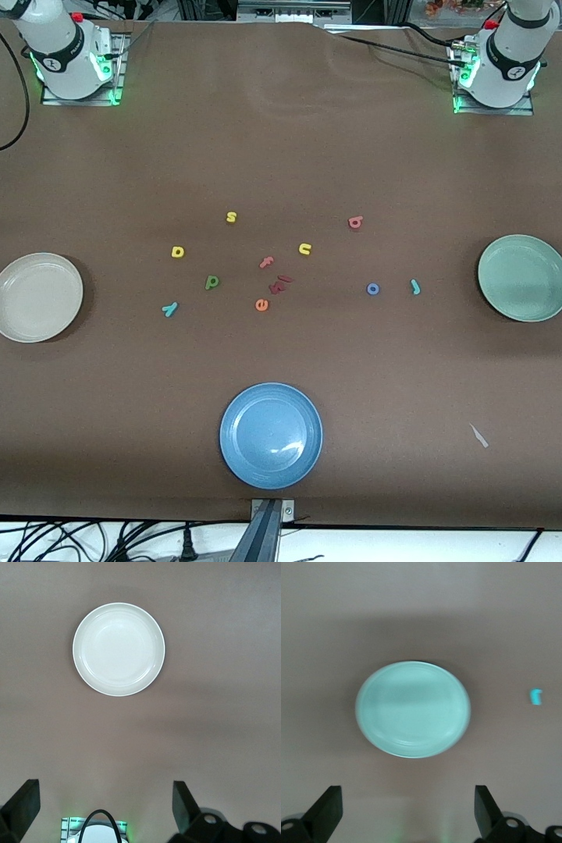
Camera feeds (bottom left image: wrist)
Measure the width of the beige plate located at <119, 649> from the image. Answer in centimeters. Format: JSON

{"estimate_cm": 19.8}

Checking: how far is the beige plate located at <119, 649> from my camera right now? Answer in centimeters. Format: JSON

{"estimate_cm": 50.4}

